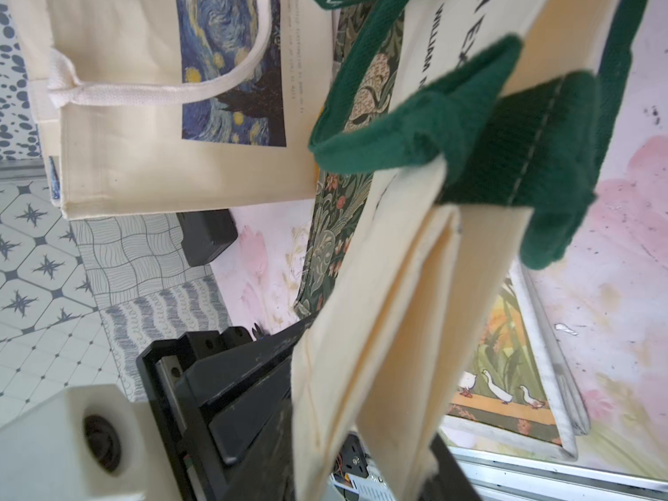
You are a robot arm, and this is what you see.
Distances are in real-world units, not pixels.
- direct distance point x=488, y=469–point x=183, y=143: 0.49 meters
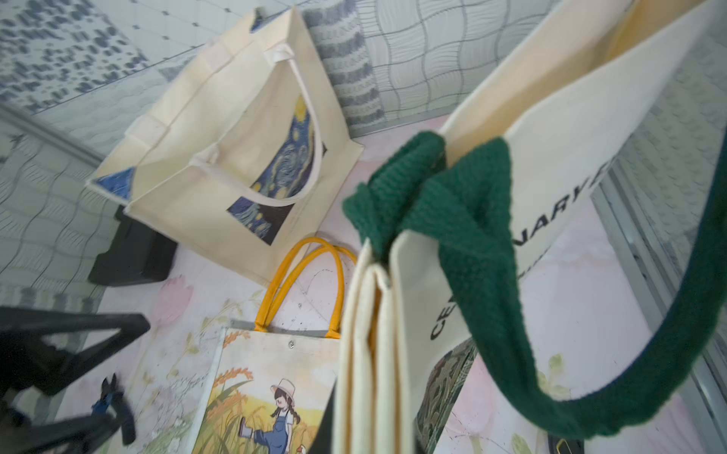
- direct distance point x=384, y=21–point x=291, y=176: 0.30 meters
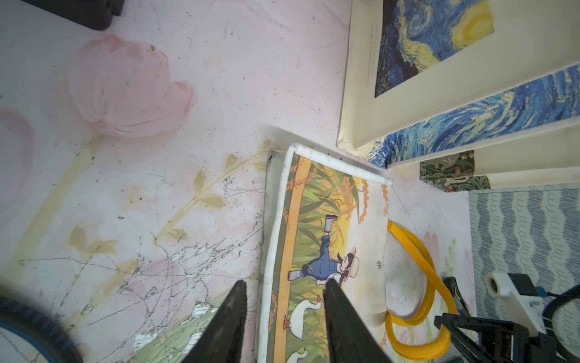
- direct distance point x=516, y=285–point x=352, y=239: 0.24 meters
